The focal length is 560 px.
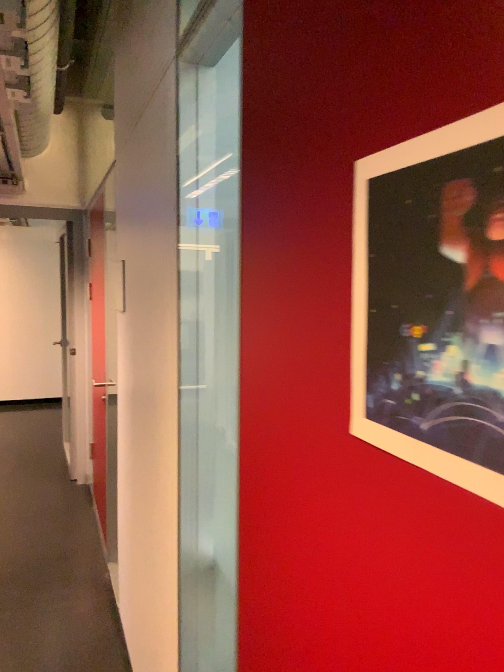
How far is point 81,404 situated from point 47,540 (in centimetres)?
106

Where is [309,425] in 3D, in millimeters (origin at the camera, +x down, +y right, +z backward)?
(118, 72, -684)

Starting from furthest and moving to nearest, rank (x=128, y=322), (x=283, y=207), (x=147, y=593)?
(x=147, y=593), (x=128, y=322), (x=283, y=207)

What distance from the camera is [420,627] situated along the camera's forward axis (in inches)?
19.1

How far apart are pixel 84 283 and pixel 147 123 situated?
260cm

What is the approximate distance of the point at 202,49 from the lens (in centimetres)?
124

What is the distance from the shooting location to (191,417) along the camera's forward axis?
4.45 feet

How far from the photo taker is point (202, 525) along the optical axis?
1.36 meters

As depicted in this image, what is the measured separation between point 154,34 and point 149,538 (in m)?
1.63

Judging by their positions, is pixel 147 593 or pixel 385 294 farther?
pixel 147 593

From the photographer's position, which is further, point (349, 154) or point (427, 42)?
point (349, 154)

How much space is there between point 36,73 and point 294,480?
6.86ft

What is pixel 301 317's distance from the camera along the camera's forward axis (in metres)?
0.70

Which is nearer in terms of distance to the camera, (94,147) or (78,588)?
(78,588)

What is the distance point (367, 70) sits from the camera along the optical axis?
55 cm

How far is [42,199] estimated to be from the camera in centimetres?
414

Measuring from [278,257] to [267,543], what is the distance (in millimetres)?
418

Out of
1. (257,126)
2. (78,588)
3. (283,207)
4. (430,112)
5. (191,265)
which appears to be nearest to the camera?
(430,112)

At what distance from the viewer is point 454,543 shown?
1.45 feet

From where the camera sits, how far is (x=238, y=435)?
900 millimetres

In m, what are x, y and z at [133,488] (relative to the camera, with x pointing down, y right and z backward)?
(0.57, -0.41, -1.98)

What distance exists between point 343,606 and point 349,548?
68mm

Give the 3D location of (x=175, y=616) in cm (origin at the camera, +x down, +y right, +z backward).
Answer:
(74, -19, -143)
